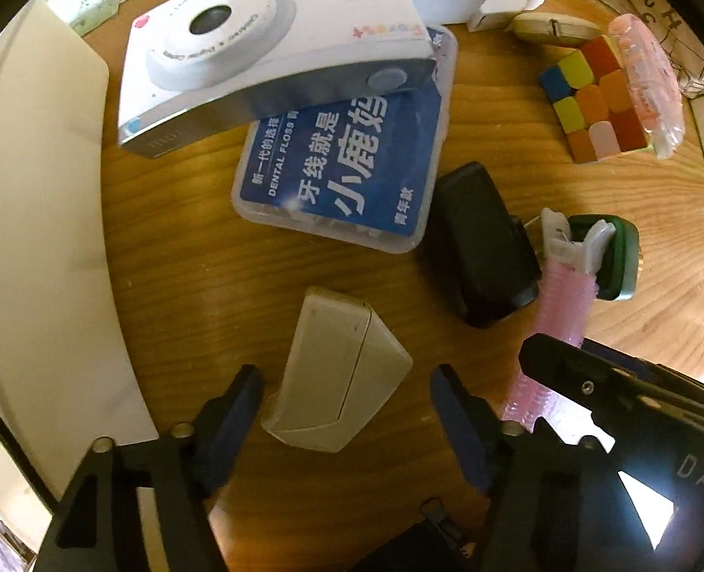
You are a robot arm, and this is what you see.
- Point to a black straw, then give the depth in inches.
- The camera can't see the black straw from here.
- the depth at the wooden table at (187, 317) (inches)?
- 4.6 inches
